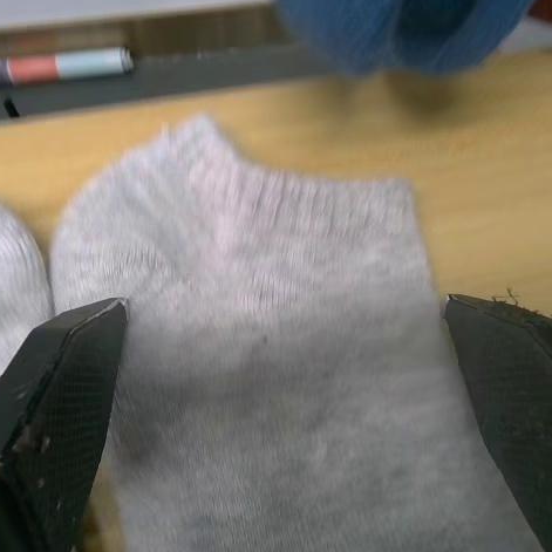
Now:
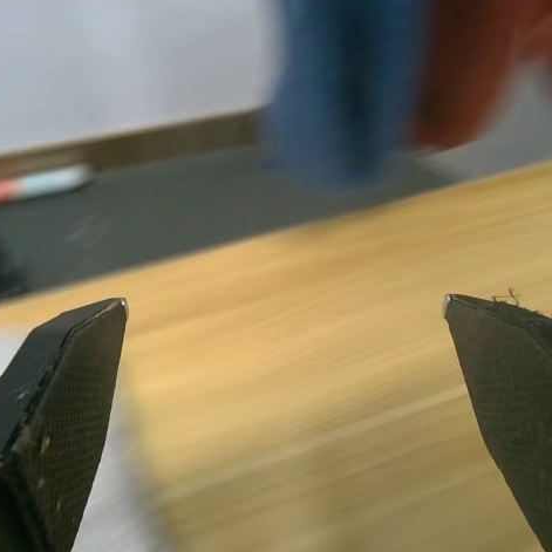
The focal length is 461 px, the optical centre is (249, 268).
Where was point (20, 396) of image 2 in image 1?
on the gripper
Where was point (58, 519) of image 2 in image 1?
on the gripper
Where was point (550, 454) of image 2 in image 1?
on the gripper
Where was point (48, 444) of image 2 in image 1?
on the gripper
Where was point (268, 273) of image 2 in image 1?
[318, 137]
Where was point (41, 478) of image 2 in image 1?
on the gripper
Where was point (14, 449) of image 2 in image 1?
on the gripper
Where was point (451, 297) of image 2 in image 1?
on the gripper
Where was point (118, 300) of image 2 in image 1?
on the gripper
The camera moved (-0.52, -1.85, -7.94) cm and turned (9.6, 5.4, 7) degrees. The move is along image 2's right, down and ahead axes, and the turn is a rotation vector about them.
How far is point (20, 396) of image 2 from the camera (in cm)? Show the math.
Same point in image 1: it moves with the camera, so can't triangulate
Depth ≈ 6.2 cm
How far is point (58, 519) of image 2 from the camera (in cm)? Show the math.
Same point in image 1: it moves with the camera, so can't triangulate
Depth ≈ 6.5 cm
